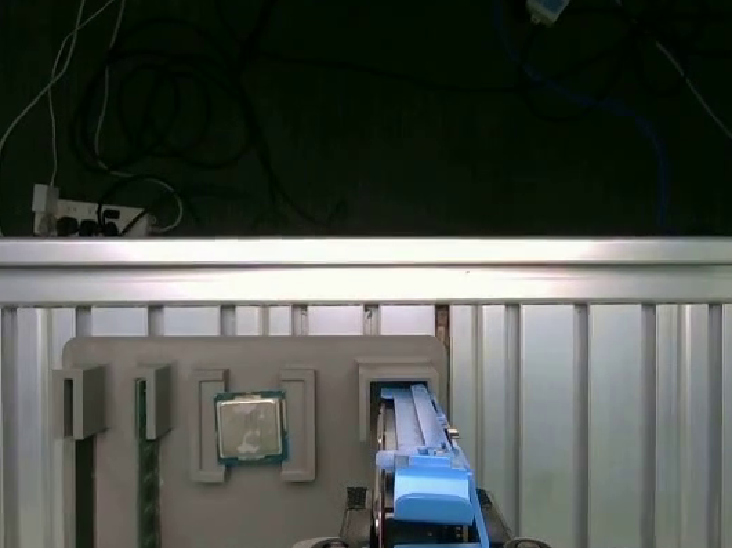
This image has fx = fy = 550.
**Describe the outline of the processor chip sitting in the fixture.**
Roughly square

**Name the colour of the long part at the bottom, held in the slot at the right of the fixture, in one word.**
Blue

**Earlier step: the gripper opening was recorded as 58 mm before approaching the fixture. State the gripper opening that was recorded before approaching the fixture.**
The recorded gripper opening was 58 mm.

**Depth to the spot at (x=645, y=21), please. Give it in inches. Leave out the unit.**
45.2

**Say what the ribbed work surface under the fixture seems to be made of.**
It seems to be made of metal.

**What's nearer the camera in this picture, the ribbed metal counter located at (x=641, y=418) or the spot located at (x=420, y=432)?**
spot located at (x=420, y=432)

**Now determine: the CPU located at (x=250, y=427) or the spot at (x=470, y=71), which is farther from the camera?**
spot at (x=470, y=71)

